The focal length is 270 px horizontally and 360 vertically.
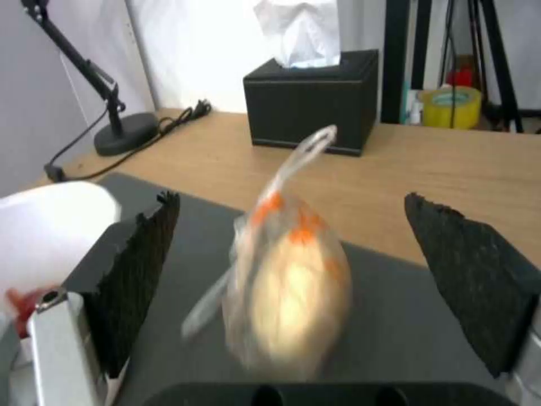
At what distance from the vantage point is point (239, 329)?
214mm

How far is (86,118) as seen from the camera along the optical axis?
98.1cm

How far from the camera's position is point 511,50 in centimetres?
206.5

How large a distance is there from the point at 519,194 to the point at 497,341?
333mm

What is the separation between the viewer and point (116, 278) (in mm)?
81

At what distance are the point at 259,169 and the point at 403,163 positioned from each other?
21.9 cm

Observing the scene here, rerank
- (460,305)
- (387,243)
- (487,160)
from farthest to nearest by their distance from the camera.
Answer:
1. (487,160)
2. (387,243)
3. (460,305)

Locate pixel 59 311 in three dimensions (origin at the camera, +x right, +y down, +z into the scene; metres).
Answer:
(-0.053, 0.021, 0.068)

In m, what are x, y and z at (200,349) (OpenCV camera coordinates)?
(-0.063, 0.100, 0.248)

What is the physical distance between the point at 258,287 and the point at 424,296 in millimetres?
153

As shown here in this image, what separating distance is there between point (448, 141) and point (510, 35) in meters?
2.37

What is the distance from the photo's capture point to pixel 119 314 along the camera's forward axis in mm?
82

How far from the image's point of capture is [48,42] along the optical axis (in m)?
0.88

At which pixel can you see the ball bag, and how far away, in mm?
(289, 298), 195 mm

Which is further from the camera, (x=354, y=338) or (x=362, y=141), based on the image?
(x=362, y=141)

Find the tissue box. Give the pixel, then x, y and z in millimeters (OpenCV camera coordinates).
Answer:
(313,102), at (66, -115, 427)

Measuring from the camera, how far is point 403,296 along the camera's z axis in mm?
251

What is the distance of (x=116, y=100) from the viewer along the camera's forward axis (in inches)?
24.57

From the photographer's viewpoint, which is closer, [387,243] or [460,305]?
[460,305]
